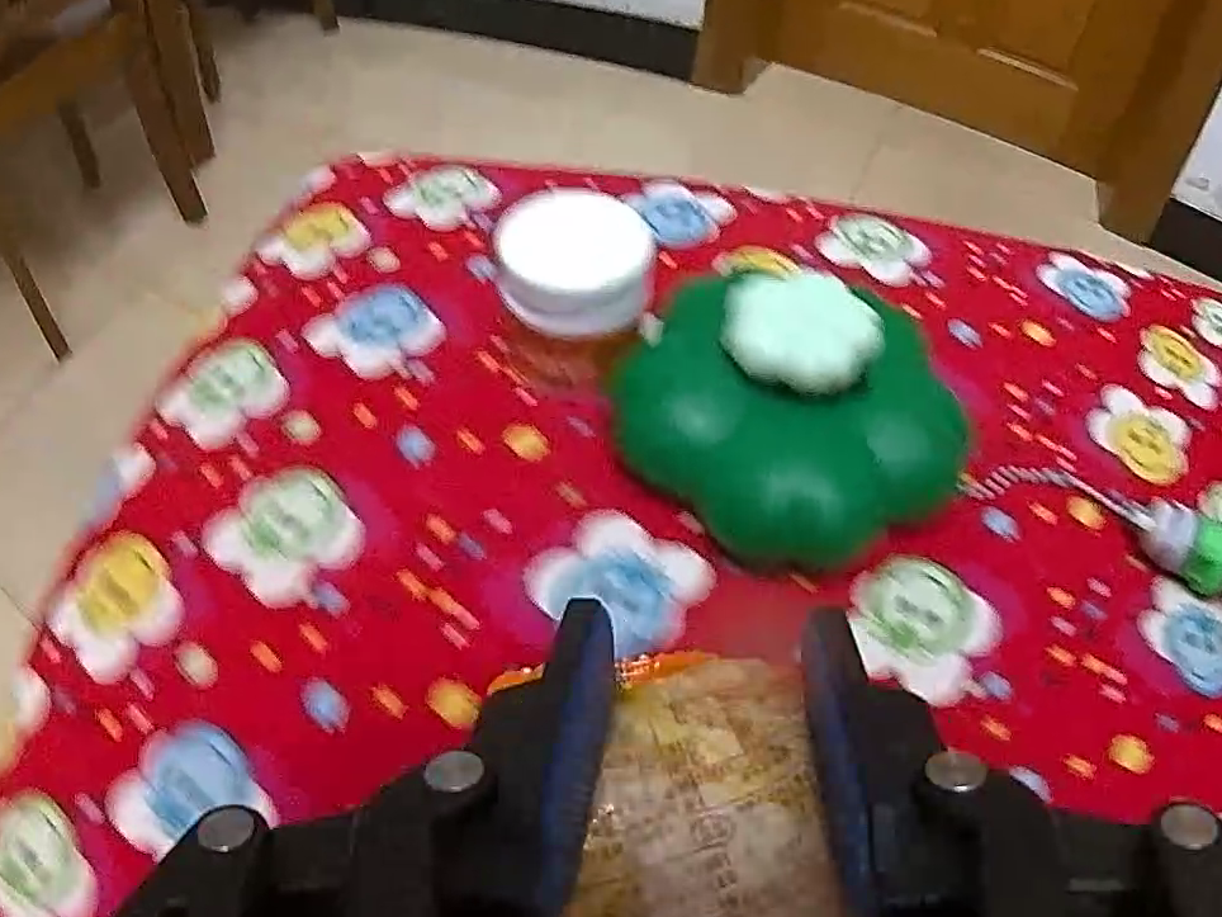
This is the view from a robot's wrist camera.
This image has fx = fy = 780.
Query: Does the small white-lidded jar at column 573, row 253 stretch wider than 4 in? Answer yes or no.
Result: no
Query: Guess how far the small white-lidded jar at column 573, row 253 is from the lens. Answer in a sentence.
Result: The camera is separated from the small white-lidded jar at column 573, row 253 by 7.6 in.
